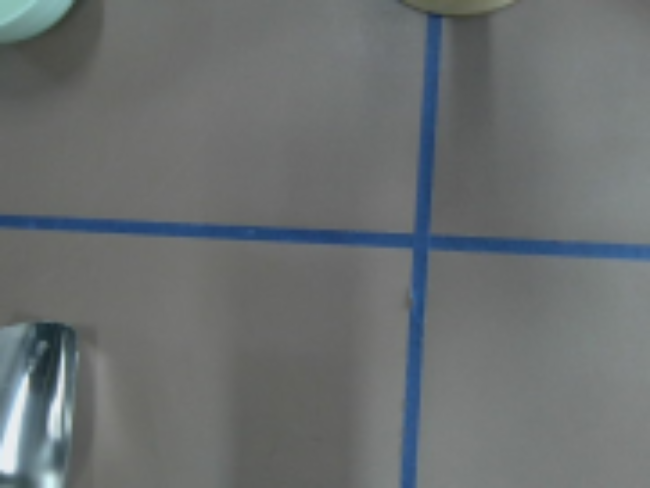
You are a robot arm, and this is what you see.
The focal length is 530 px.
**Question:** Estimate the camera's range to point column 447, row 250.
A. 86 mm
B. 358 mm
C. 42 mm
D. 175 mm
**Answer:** B

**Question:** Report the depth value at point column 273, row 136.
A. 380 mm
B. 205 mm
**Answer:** A

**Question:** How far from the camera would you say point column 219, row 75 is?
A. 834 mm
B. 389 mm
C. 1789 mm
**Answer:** B

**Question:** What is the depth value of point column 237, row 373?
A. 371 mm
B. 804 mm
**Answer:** A

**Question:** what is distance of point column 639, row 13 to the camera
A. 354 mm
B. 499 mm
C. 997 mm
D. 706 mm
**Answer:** A

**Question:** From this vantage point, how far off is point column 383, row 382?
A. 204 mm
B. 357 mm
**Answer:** B

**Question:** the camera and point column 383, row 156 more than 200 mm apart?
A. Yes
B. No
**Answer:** A

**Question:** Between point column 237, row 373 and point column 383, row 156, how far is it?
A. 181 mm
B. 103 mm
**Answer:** A

